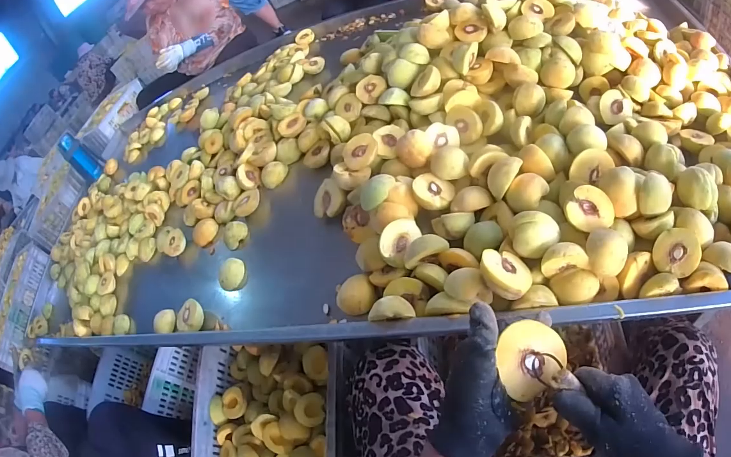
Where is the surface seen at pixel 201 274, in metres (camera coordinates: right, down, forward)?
(-0.348, 0.081, 0.773)

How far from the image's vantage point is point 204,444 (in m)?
0.699

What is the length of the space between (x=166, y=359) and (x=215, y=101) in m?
0.873

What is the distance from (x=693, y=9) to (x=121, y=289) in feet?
6.503

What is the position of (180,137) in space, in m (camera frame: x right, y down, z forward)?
(-0.673, -0.342, 1.274)

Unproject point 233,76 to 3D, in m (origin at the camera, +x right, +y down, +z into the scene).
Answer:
(-0.505, -0.561, 1.316)

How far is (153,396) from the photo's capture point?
82.8cm

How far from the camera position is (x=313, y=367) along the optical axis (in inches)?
28.78

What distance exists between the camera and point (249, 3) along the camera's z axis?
76.68 inches

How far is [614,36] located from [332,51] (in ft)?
2.693

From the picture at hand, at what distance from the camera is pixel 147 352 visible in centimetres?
110.7

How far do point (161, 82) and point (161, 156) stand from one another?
73.9 cm

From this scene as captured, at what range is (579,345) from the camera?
66.2 centimetres

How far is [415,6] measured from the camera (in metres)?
1.081

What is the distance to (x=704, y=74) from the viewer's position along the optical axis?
501 millimetres

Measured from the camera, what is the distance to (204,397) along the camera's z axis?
2.479 ft

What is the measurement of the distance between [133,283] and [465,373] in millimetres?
926
